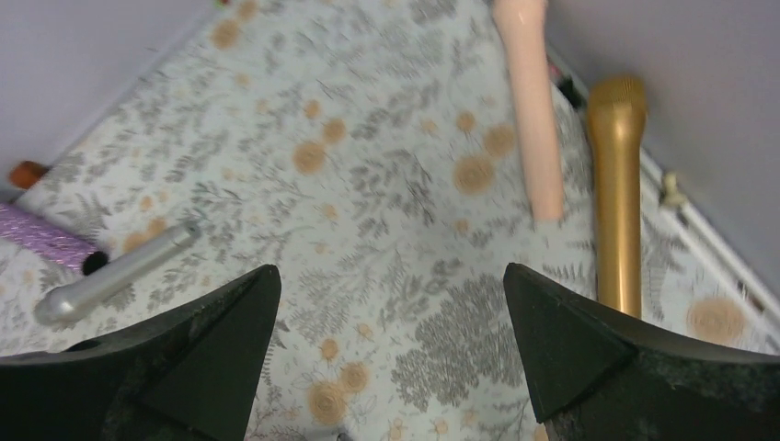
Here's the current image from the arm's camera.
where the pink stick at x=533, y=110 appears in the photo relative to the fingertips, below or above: above
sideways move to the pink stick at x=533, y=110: right: 13 cm
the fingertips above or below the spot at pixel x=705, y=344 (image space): above
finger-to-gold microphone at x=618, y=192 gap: 26 cm
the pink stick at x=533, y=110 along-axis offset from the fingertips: 23 cm
